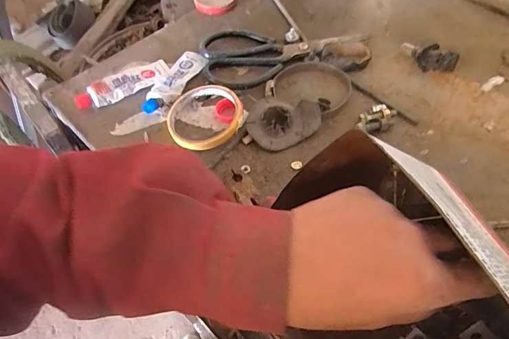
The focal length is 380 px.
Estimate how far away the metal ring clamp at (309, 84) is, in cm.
45.4
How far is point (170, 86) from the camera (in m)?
0.464
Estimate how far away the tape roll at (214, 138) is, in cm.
43.6
